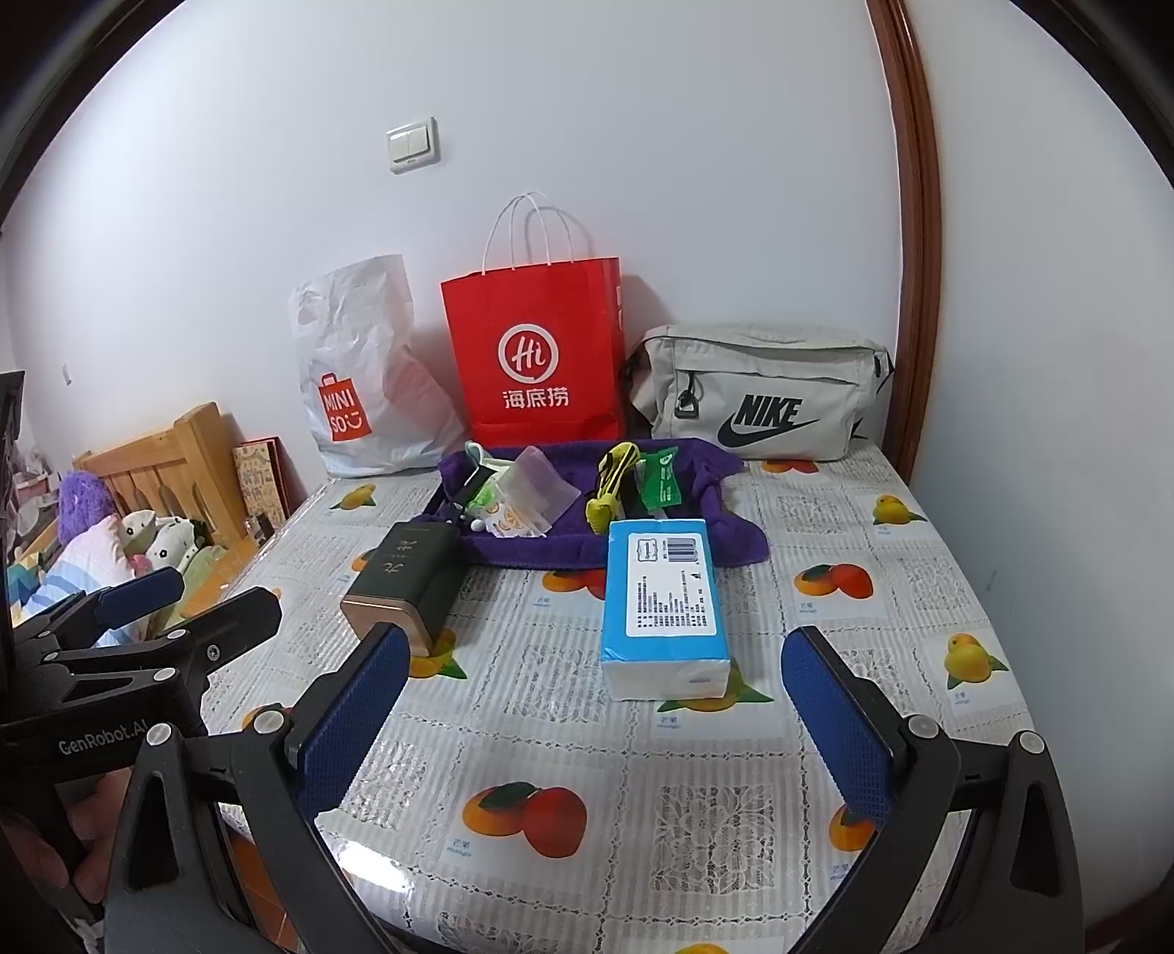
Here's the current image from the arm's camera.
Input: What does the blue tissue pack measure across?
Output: 0.085 m.
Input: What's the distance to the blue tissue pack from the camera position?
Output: 0.294 m.
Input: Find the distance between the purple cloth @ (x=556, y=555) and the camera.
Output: 0.438 m.
